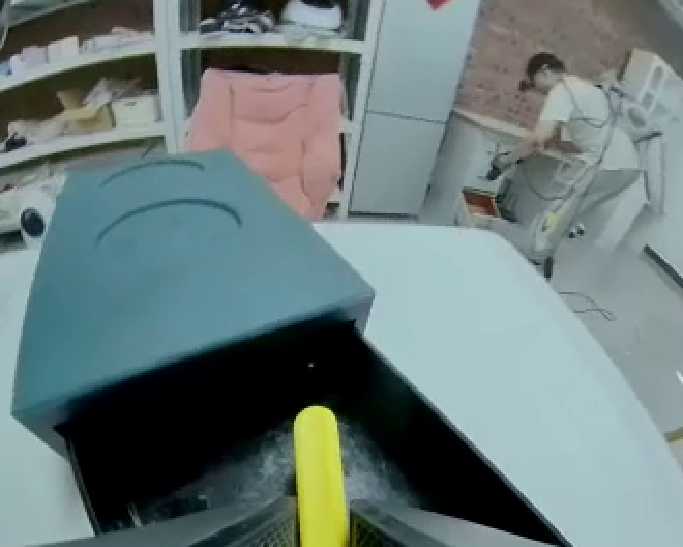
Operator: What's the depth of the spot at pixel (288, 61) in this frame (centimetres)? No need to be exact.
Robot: 205
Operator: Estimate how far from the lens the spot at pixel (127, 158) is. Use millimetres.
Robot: 2177
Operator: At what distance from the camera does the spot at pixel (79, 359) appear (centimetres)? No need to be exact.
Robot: 10
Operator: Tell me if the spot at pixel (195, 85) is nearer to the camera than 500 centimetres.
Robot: Yes
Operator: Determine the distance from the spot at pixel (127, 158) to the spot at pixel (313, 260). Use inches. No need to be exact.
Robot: 109
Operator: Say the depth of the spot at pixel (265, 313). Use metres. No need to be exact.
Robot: 0.13
